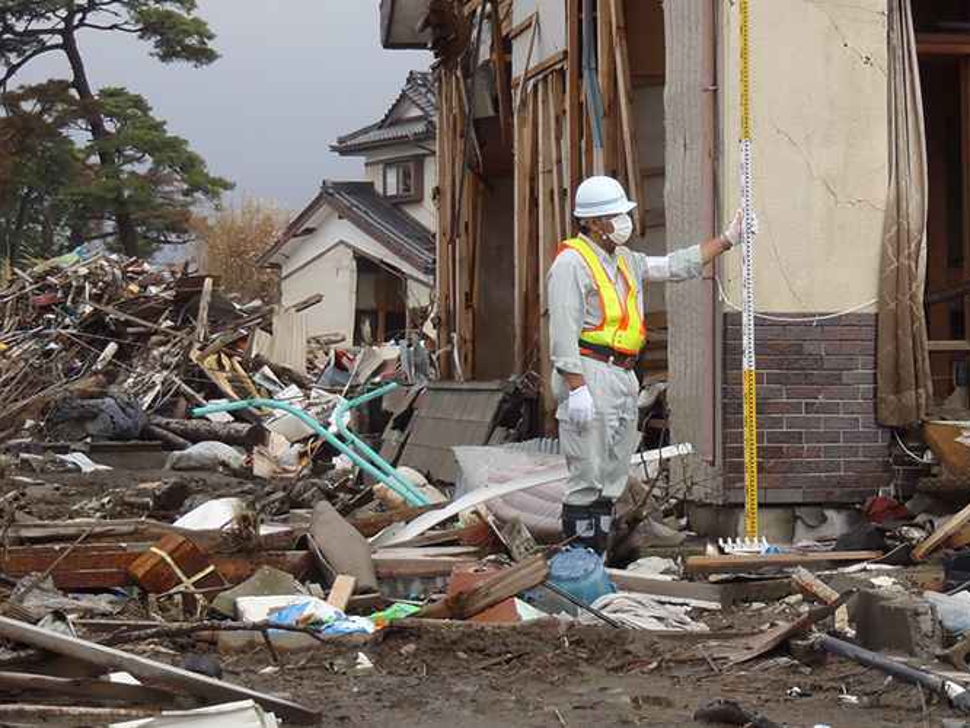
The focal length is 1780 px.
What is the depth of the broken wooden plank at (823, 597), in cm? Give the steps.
Edges: (794, 567), (853, 632)
Physical size ≈ 38.8 cm
Size in pixels = sqrt((853 - 794)^2 + (632 - 567)^2) = 88 px
Distance from the camera = focal length * physical size / size in pixels = 1780 * 38.8 / 88 = 784.8 cm
